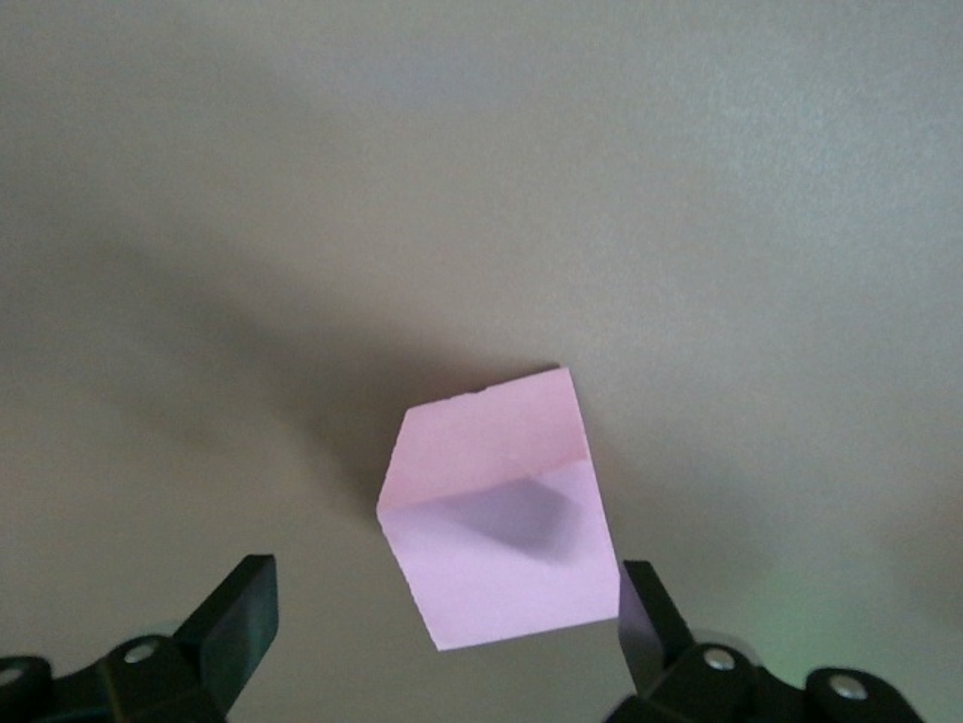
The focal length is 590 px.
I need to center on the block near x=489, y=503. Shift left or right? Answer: right
